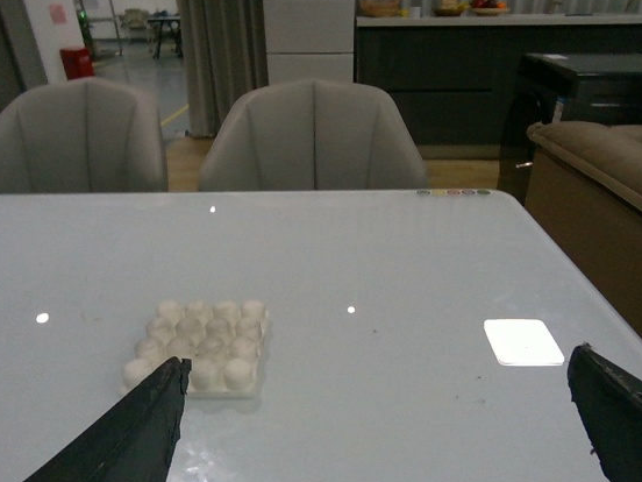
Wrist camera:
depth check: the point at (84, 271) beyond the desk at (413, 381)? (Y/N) Y.
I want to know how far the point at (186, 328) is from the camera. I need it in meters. Maybe 0.519 m.
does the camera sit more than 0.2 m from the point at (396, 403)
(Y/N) Y.
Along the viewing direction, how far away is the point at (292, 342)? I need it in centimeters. 50.7 cm from the camera.
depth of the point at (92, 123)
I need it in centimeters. The depth is 101.0 cm.
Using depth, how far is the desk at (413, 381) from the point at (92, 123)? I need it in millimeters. Best guess: 900 mm.
